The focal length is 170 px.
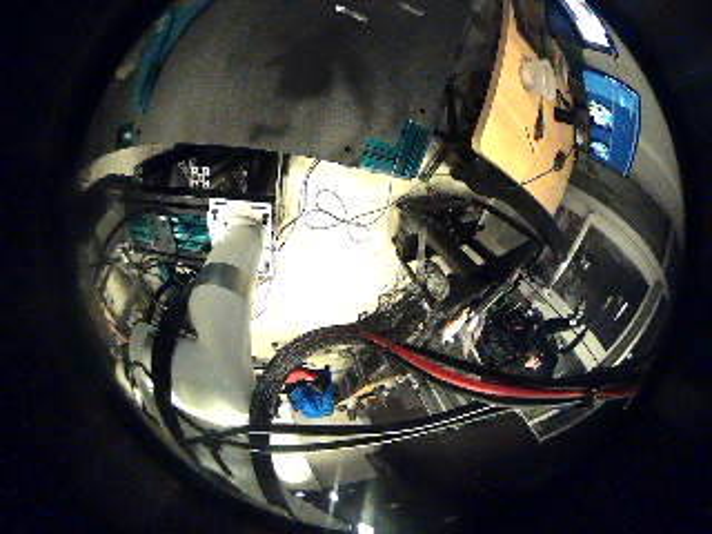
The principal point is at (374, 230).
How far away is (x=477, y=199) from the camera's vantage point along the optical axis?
1512 millimetres

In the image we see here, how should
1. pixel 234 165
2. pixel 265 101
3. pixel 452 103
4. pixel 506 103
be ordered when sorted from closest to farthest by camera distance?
pixel 265 101
pixel 506 103
pixel 234 165
pixel 452 103

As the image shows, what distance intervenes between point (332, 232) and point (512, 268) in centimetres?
111.3

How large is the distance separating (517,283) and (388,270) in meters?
1.12

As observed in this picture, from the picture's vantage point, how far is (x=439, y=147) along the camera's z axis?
43.15 inches

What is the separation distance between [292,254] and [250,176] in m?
0.76

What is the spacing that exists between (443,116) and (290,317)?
7.306ft

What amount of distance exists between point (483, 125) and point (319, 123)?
0.33 meters

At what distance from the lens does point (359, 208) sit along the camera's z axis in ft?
3.82

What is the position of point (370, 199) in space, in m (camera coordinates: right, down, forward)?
(-0.062, -0.184, 1.163)

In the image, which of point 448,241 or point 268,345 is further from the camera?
point 268,345

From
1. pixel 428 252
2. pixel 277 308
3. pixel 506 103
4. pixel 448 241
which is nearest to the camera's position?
pixel 506 103

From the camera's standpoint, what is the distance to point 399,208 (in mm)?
1227

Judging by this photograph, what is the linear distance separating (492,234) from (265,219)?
2010 mm

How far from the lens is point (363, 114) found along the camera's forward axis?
0.20 meters

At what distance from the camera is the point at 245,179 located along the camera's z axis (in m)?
0.53

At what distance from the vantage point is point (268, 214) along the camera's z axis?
0.926 ft

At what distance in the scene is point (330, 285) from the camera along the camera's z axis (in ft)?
4.76

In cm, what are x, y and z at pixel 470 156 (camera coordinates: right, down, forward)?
(42.6, -32.0, 68.7)

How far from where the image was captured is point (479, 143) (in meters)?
0.31

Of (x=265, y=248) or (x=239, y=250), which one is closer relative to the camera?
(x=239, y=250)

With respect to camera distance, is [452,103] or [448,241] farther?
[452,103]

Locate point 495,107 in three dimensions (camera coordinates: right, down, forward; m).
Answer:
(0.256, -0.259, 0.269)
